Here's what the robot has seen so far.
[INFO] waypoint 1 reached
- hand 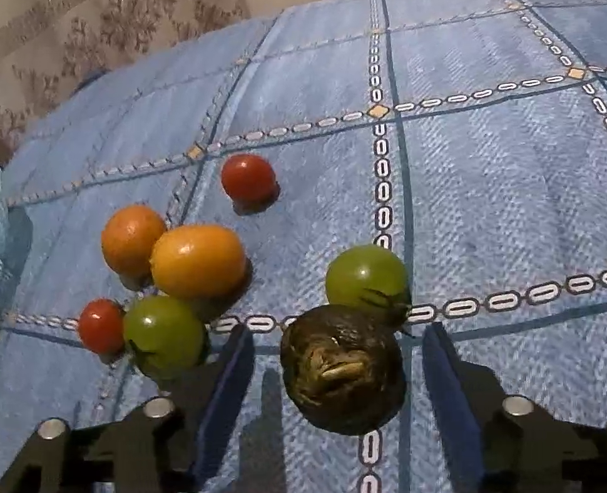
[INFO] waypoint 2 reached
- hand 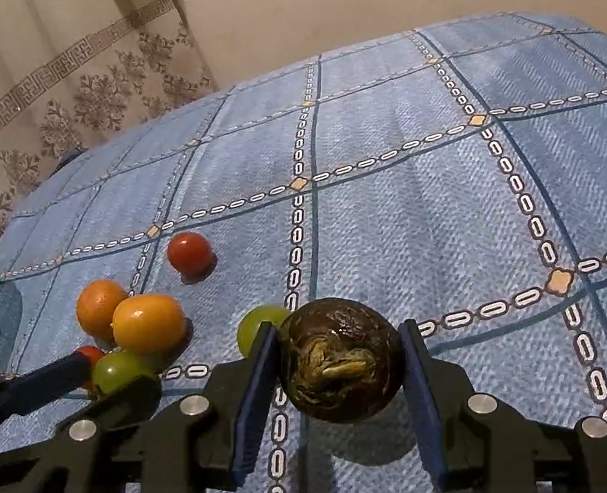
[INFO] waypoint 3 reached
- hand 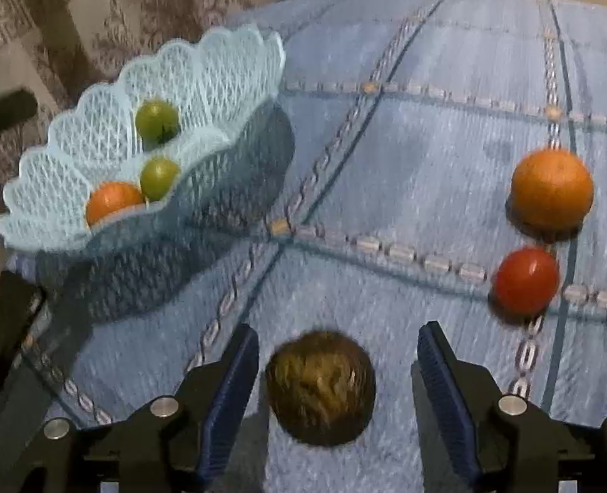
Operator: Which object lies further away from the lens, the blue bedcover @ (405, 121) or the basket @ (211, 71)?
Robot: basket
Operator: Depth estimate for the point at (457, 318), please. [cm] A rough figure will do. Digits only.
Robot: 14
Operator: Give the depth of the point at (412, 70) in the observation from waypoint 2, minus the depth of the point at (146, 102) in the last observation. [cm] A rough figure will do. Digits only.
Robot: 5
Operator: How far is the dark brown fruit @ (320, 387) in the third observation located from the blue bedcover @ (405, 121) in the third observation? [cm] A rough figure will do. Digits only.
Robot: 17
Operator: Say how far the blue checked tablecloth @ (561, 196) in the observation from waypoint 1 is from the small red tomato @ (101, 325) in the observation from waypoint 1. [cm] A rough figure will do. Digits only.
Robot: 22
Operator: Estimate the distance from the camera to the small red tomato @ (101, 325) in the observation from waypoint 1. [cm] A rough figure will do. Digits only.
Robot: 16
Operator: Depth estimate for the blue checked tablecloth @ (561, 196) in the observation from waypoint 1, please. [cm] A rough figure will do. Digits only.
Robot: 14
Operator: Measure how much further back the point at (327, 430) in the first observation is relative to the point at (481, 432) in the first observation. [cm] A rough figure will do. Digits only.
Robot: 6
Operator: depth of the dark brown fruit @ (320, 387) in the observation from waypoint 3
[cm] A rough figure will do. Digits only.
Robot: 12
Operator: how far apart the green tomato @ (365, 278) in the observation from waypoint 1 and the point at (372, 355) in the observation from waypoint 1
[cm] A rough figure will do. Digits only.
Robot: 3
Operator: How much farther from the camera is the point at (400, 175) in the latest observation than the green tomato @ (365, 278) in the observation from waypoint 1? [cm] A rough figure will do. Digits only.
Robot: 7
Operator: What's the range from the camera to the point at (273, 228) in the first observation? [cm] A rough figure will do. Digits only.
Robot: 19
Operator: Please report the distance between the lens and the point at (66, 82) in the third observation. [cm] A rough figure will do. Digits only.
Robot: 34
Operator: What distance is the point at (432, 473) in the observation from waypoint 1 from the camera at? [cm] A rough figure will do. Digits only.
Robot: 10
